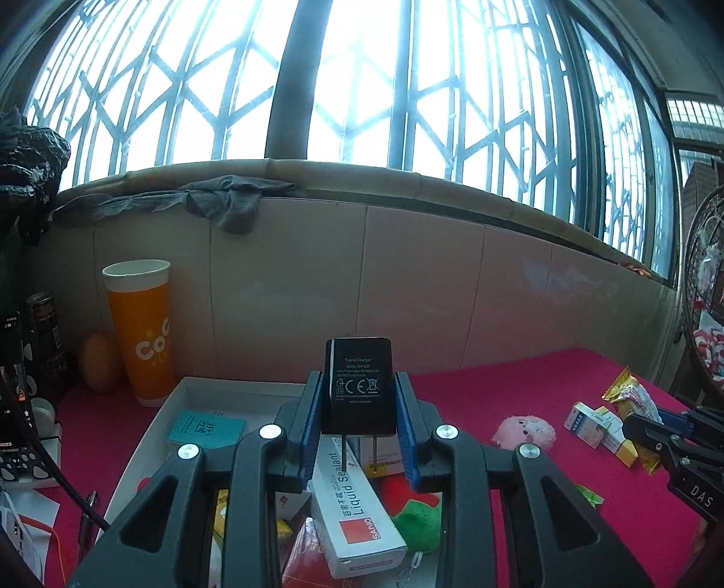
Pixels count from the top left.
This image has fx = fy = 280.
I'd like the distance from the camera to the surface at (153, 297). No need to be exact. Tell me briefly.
23 cm or so.
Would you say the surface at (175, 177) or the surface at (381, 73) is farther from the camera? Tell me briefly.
The surface at (381, 73) sits farther back.
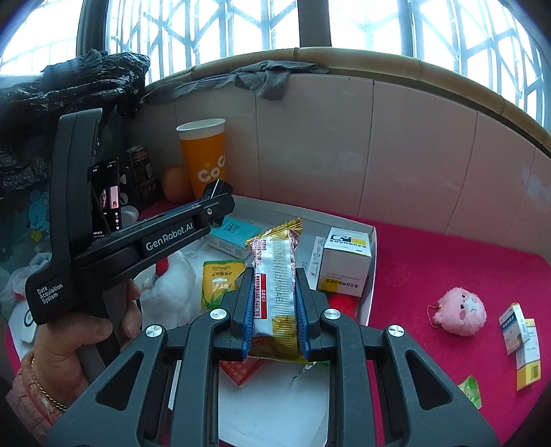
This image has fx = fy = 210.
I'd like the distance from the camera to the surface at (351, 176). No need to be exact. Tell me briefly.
34 cm or so.
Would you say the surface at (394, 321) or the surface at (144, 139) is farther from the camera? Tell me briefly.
The surface at (144, 139) sits farther back.
